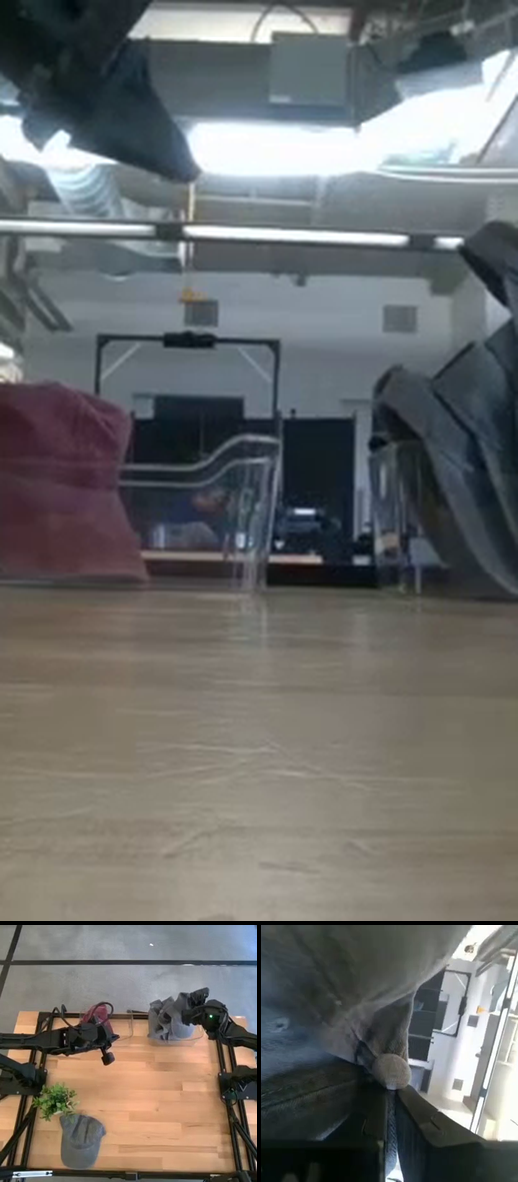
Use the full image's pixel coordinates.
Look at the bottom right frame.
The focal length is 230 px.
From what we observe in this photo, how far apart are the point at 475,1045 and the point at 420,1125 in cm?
387.1

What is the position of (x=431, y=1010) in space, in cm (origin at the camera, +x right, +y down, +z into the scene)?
(69.8, -72.4, 400.5)

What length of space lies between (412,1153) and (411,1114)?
12 millimetres

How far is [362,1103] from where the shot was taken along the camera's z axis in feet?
0.254

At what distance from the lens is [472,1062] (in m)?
3.716

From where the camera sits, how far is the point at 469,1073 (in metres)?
3.721

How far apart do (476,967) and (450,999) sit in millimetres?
632

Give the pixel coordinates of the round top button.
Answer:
(391,1068)

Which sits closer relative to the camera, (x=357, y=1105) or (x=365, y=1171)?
(x=365, y=1171)

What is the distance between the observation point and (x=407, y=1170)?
7.6 centimetres

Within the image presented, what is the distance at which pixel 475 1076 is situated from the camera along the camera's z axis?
368.3cm

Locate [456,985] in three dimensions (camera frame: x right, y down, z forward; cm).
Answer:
(107.9, -110.5, 390.8)

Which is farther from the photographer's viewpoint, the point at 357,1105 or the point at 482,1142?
the point at 357,1105

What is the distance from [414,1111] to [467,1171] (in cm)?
3.2

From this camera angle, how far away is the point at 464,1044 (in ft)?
12.391

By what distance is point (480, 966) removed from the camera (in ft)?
12.572

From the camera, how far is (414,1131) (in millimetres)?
68
